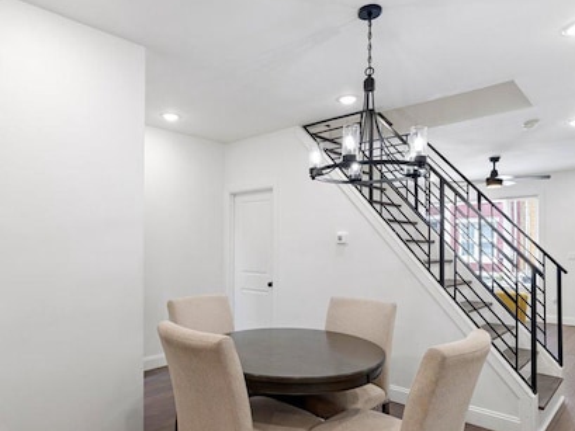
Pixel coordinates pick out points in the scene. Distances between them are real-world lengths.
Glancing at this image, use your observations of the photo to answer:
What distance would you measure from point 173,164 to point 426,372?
12.0ft

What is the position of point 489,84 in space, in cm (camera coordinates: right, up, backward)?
(156, 100, -326)

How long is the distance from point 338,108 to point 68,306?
277 centimetres

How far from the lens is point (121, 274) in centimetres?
238

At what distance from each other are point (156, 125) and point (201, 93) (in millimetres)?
1100

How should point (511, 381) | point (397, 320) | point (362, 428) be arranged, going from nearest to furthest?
point (362, 428)
point (511, 381)
point (397, 320)

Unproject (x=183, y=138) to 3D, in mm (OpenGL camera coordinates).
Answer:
(-1184, 861, -4539)

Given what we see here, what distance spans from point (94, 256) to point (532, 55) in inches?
120

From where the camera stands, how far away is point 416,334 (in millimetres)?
3267

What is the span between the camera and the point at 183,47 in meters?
2.60

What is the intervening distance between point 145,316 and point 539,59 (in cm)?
397

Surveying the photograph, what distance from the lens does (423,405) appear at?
1.43 metres

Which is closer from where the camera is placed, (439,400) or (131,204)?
(439,400)

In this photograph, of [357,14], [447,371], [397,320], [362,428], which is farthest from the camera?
[397,320]

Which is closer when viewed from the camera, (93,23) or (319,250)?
(93,23)

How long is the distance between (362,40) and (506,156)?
416cm

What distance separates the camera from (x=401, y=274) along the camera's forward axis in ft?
11.2

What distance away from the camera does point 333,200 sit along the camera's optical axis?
3.91 metres

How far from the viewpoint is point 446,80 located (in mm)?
3179

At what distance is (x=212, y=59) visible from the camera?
277cm

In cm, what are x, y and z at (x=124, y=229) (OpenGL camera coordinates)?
(-101, -9, -242)

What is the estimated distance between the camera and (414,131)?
2.11 meters

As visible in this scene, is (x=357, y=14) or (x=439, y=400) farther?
(x=357, y=14)
